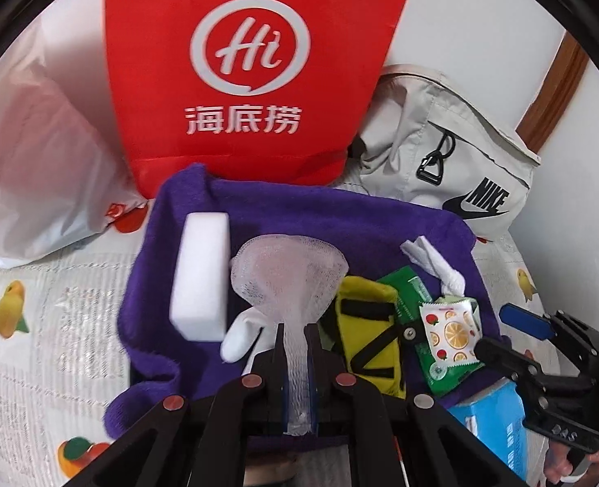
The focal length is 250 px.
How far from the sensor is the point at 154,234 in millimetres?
173

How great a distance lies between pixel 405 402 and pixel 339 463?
129mm

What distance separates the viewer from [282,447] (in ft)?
0.35

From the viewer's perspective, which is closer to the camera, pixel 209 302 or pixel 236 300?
pixel 209 302

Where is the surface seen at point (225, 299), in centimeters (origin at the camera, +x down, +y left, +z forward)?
(3.3, 4.5, 14.5)

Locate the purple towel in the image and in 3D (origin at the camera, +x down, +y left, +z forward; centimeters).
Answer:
(300, 216), at (-2.6, -0.1, 24.6)

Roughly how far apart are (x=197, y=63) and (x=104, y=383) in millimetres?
249

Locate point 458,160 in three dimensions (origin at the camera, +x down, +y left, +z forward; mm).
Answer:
(-99, -180, 235)

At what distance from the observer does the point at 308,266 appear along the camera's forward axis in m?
0.15

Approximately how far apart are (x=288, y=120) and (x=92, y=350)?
254mm

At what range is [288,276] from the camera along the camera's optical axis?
0.471 feet

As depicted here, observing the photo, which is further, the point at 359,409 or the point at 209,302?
the point at 209,302

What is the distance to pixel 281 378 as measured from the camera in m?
0.07

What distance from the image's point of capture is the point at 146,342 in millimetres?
127

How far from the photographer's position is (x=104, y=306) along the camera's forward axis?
6.27 inches

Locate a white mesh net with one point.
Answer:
[290, 277]

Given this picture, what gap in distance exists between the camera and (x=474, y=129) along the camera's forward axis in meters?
0.22

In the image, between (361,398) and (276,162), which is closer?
(361,398)

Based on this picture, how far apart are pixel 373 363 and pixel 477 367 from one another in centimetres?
11.7
